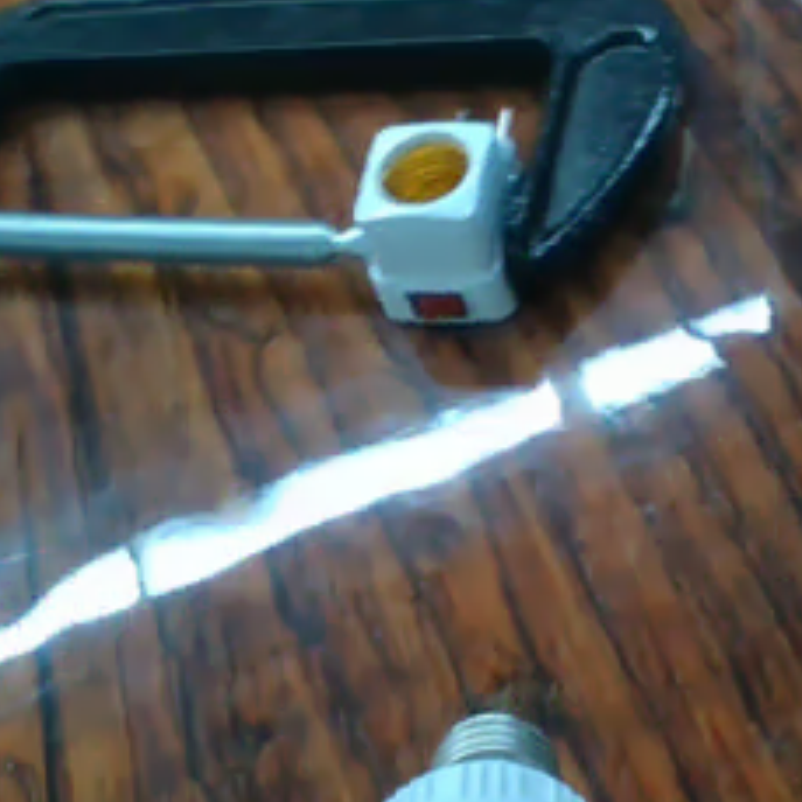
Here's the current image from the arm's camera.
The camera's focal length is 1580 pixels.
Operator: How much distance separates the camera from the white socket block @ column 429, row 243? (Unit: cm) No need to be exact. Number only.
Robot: 47
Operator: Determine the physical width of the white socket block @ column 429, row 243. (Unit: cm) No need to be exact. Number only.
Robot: 4
